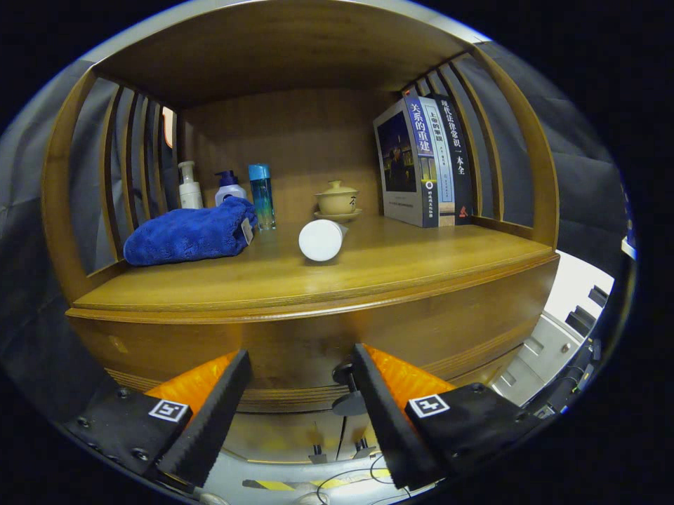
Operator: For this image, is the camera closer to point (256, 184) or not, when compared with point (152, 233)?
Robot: No
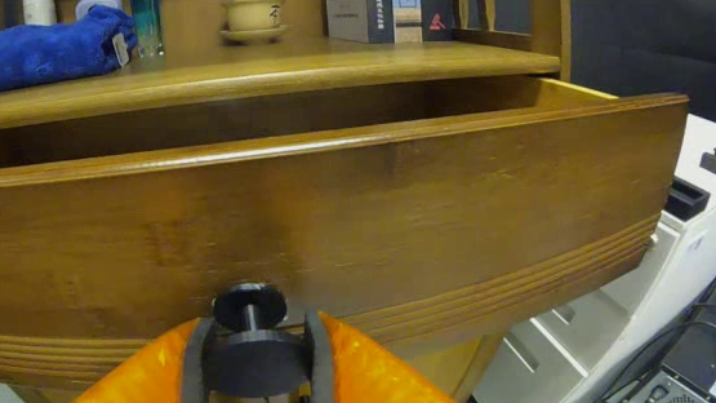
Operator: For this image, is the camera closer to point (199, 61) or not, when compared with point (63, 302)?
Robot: No
